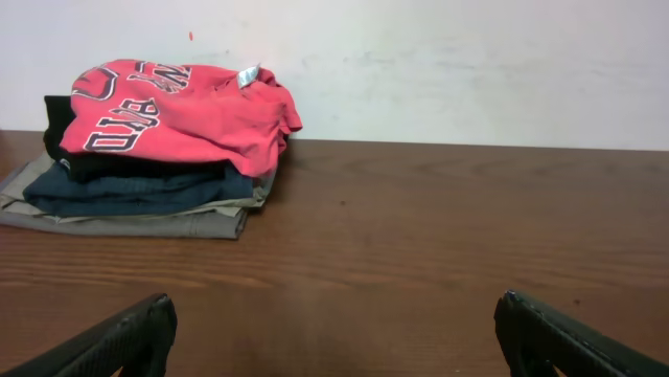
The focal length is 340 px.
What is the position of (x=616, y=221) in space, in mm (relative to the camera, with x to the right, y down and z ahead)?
(367, 42, 442)

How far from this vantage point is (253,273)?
330 mm

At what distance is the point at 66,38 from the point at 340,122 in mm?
445

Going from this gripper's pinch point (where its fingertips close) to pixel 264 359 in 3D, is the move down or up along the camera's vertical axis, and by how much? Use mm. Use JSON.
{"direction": "down", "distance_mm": 95}

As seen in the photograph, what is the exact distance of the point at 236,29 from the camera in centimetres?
51.7

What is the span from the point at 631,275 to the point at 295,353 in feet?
1.174

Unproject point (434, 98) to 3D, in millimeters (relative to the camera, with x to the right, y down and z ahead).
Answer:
(163, -152, 571)

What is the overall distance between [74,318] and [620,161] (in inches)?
31.87

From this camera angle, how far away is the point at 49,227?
0.358 m

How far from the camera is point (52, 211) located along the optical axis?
1.146 ft

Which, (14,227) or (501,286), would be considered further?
(14,227)

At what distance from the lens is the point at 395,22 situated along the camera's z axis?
1.668 ft

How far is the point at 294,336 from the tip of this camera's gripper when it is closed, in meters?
0.201

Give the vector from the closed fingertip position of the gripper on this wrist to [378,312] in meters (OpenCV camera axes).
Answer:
(0.038, 0.075, 0.204)

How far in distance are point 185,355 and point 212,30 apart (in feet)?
1.510

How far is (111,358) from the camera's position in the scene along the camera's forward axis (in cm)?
6.9

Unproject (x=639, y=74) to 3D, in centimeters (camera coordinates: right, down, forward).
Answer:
(50.3, -19.0, 56.0)

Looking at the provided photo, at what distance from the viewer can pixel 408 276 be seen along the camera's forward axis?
1.105 ft

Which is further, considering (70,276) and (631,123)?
(631,123)

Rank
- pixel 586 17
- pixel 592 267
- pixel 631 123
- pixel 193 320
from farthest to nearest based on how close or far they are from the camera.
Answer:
pixel 631 123, pixel 586 17, pixel 592 267, pixel 193 320

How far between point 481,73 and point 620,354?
56.8 centimetres

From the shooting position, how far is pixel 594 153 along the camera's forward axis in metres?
0.629

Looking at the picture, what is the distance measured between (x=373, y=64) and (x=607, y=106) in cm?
42.1

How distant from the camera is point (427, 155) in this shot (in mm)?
580

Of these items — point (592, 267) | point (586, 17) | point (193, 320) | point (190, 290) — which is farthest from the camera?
point (586, 17)

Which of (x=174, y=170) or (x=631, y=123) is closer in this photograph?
(x=174, y=170)

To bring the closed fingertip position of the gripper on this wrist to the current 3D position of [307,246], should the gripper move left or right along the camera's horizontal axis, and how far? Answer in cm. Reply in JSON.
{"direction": "left", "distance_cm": 3.1}
